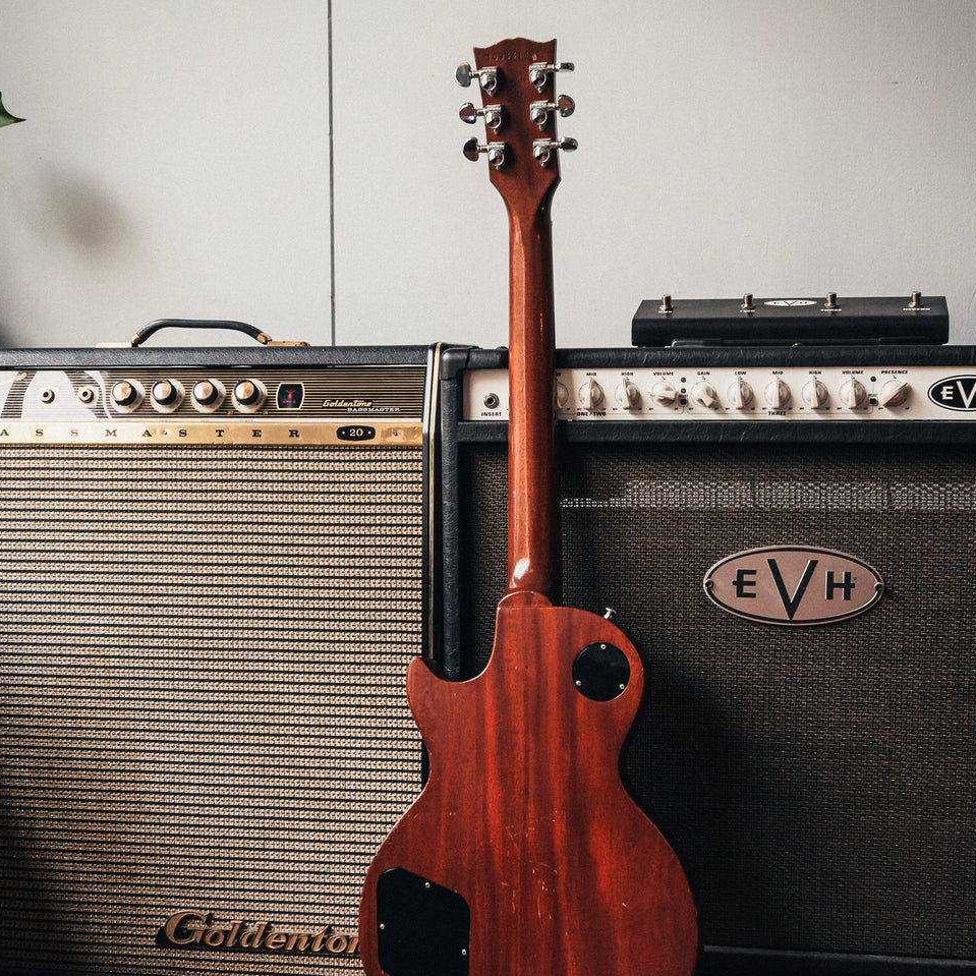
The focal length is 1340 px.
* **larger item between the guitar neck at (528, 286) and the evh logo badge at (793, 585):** guitar neck
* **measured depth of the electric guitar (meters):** 1.3
